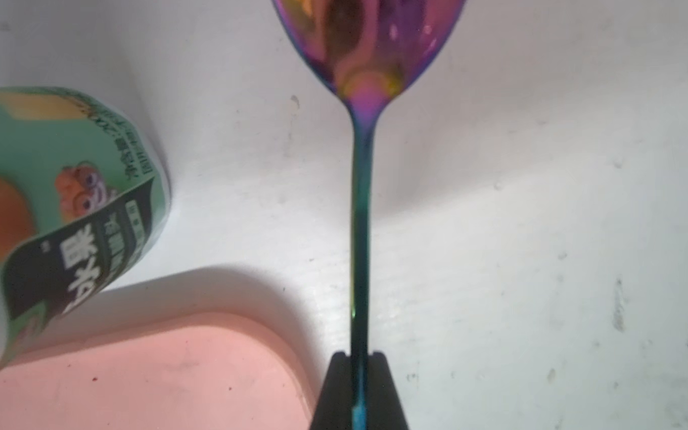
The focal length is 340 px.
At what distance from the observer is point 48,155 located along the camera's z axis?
81 millimetres

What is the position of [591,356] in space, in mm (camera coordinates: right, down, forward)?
(99, 52, 138)

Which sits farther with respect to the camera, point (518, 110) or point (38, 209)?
point (518, 110)

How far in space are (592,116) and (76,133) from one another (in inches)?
6.03

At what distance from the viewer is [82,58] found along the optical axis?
11.0 centimetres

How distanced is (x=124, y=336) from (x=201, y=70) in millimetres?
103

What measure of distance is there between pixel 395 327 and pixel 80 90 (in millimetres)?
138

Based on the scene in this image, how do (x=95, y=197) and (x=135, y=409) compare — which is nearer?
(x=95, y=197)

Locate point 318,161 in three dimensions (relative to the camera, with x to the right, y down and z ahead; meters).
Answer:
(-0.009, -0.018, 0.118)

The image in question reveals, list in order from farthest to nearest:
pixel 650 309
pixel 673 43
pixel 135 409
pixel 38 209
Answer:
pixel 135 409 > pixel 650 309 > pixel 673 43 > pixel 38 209

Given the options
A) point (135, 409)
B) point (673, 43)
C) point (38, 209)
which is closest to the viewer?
point (38, 209)

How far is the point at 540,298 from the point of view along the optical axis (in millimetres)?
130

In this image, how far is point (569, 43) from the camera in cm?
9.9

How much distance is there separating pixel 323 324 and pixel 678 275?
0.438 feet

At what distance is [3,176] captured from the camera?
7.0 centimetres

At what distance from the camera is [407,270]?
13.1 centimetres

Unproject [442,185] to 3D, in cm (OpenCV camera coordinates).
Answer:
(3.5, -1.0, 11.8)

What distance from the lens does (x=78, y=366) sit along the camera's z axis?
0.157m

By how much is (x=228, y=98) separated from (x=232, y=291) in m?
0.069

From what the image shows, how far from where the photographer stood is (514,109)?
10.7cm

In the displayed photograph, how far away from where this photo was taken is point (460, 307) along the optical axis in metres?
0.134

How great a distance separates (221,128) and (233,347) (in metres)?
0.084

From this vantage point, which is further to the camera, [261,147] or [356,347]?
[261,147]
